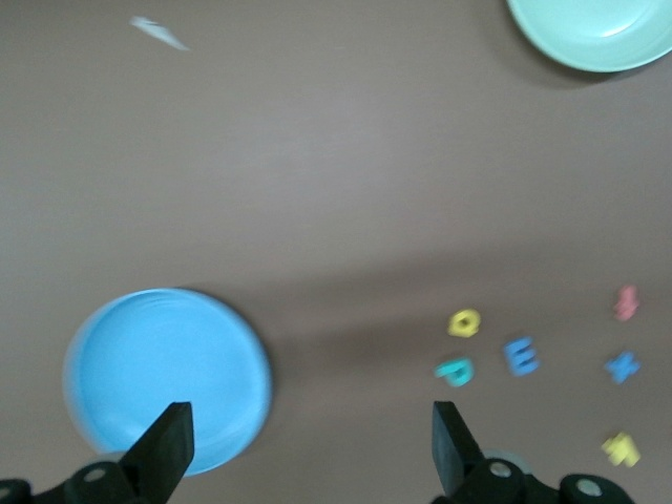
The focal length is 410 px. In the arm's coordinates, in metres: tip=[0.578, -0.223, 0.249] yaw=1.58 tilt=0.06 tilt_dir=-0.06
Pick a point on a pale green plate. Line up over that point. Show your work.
Pale green plate: pixel (599, 33)
Spot straight below the gripper: (330, 280)
Error right in the picture ~ 0.261 m
Error up in the picture ~ 0.236 m
Picture right, in the arm's axes = (cos(yaw), sin(yaw)) = (cos(1.58), sin(1.58)) = (-0.009, 1.000)
Picture up, in the arm's axes = (-sin(yaw), cos(yaw)) = (-1.000, -0.009)
Move = error right * picture right + error up * picture up = 0.261 * (-0.009, 1.000) + 0.236 * (-1.000, -0.009) = (-0.238, 0.259) m
Goal = tip + move = (0.578, -0.223) + (-0.238, 0.259) = (0.340, 0.036) m
Distance to move = sqrt((-0.238)**2 + 0.259**2) = 0.352 m
Lined up already (within 0.02 m)? 0.352 >= 0.02, so no
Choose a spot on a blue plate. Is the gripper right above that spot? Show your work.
Blue plate: pixel (158, 378)
Spot straight below the gripper: (330, 280)
Error right in the picture ~ -0.183 m
Error up in the picture ~ -0.101 m
Picture right, in the arm's axes = (cos(yaw), sin(yaw)) = (cos(1.58), sin(1.58)) = (-0.009, 1.000)
Picture up, in the arm's axes = (-sin(yaw), cos(yaw)) = (-1.000, -0.009)
Move = error right * picture right + error up * picture up = -0.183 * (-0.009, 1.000) + (-0.101) * (-1.000, -0.009) = (0.103, -0.182) m
Goal = tip + move = (0.578, -0.223) + (0.103, -0.182) = (0.681, -0.405) m
Distance to move = sqrt(0.103**2 + (-0.182)**2) = 0.209 m
Lined up (within 0.02 m)? 0.209 >= 0.02, so no
